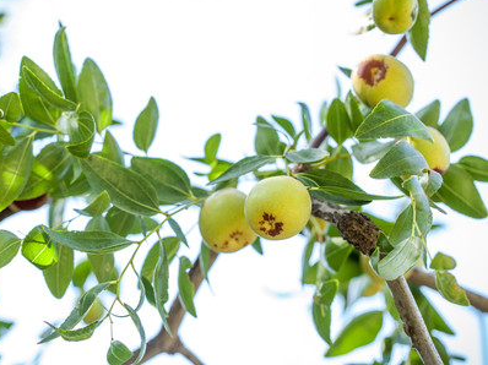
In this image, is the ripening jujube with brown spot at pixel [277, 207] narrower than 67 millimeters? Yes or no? yes
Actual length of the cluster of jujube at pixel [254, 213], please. 52 millimeters
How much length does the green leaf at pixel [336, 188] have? 48 millimeters
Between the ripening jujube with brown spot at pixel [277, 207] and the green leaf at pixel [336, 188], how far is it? 28 millimeters
